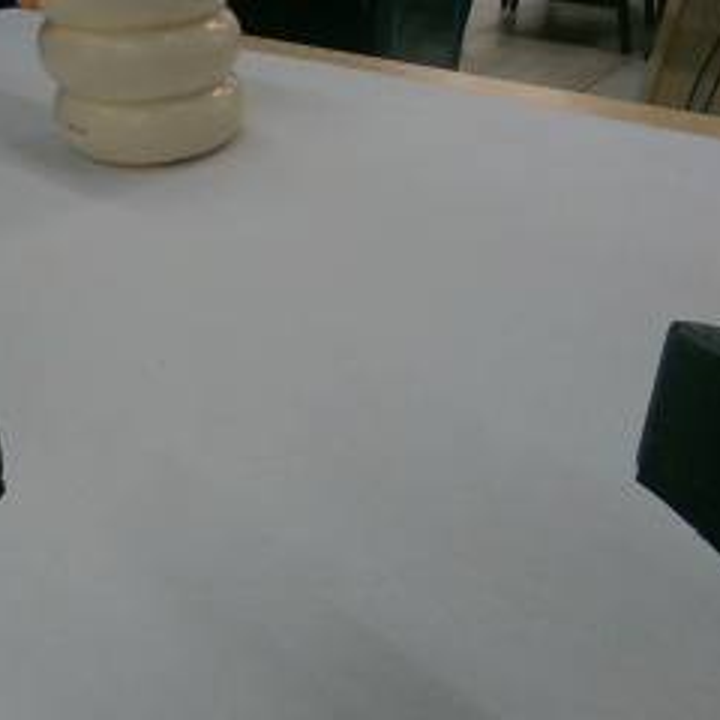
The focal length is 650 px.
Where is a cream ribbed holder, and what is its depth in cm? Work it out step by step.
Pixel: (139, 55)
Opposite edges: (58, 82), (238, 82)
Apparent size = 238 - 58 = 180 px
Physical size ≈ 8.9 cm
Depth = focal length * physical size / apparent size = 650 * 8.9 / 180 = 32.1 cm
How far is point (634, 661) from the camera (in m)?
0.13
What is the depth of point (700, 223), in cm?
27.0
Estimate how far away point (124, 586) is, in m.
0.15
